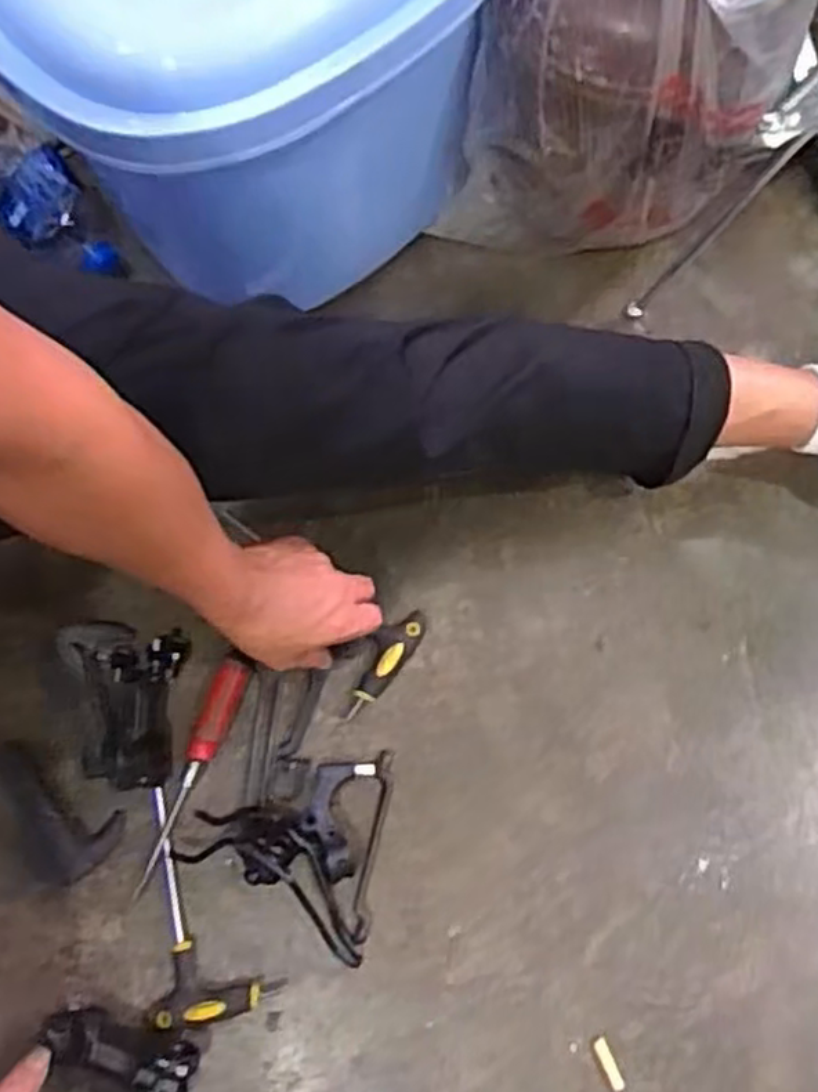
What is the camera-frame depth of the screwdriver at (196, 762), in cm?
74.1
